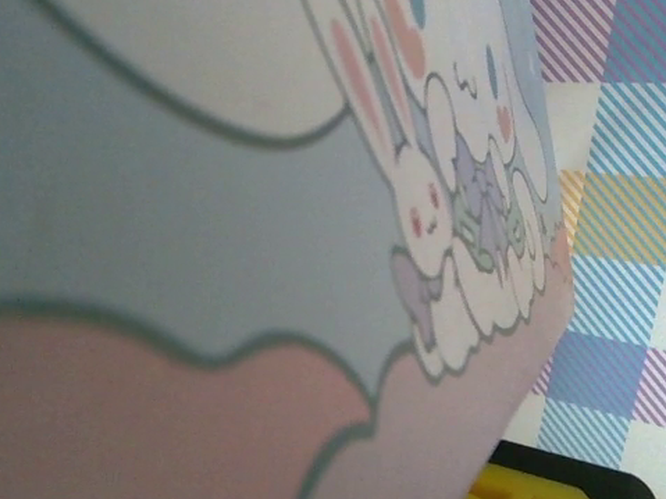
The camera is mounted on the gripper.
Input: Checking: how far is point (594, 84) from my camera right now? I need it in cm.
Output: 56.7 centimetres.
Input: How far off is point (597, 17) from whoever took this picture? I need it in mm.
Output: 555 millimetres.
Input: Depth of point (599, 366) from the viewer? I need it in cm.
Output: 61.8 centimetres.
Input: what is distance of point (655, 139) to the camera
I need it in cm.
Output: 55.3 centimetres.
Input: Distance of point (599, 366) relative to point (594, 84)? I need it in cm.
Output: 30.1 centimetres.
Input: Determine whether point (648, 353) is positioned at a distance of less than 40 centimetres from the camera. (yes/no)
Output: No.
